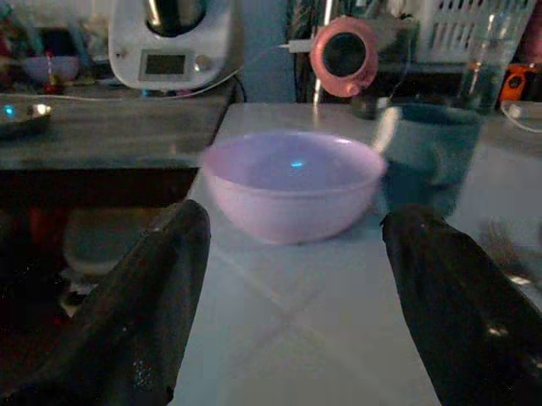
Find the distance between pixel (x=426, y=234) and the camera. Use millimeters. approximately 78 millimeters
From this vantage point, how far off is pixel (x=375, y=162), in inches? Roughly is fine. approximately 10 inches
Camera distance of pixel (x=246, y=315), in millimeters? approximately 196 millimeters
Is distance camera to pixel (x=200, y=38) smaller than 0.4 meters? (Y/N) N
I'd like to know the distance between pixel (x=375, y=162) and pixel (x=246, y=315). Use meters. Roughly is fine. approximately 0.15 meters
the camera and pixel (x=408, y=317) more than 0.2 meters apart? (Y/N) N
